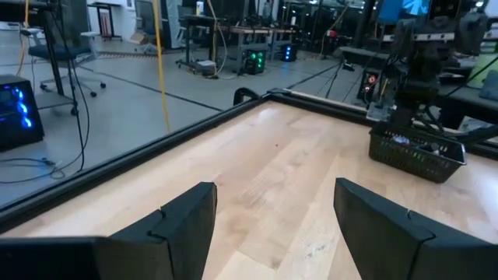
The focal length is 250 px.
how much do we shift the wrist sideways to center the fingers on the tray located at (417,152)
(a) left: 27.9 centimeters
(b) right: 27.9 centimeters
(b)
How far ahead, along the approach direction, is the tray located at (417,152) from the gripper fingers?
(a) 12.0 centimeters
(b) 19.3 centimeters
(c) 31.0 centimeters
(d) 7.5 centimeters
(c)
